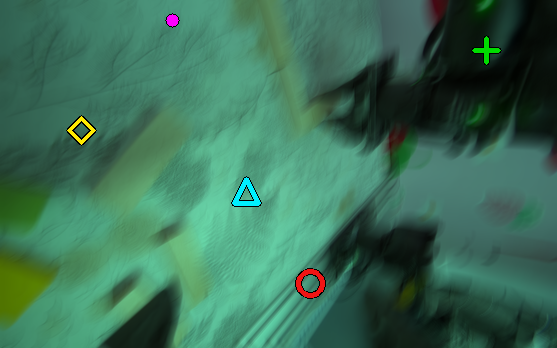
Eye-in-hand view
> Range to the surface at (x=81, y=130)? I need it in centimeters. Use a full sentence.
From the viewpoint of this photo, the surface at (x=81, y=130) is 14.6 centimetres away.
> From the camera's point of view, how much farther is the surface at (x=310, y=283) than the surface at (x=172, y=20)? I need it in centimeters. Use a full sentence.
Seen from the camera, the surface at (x=310, y=283) lies further off than the surface at (x=172, y=20) by about 17.5 centimetres.
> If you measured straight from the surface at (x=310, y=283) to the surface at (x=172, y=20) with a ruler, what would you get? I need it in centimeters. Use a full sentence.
The surface at (x=172, y=20) lies at a distance from the surface at (x=310, y=283) of about 39.4 centimetres.
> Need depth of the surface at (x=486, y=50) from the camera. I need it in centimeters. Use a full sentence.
In camera coordinates, the surface at (x=486, y=50) has a depth of 14.0 centimetres.
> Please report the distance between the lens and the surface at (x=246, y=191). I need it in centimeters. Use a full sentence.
The distance from the camera to the surface at (x=246, y=191) is 24.8 centimetres.
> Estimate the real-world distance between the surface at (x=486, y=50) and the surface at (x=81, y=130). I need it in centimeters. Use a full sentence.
As the crow flies, the surface at (x=486, y=50) to the surface at (x=81, y=130) is 30.1 centimetres.
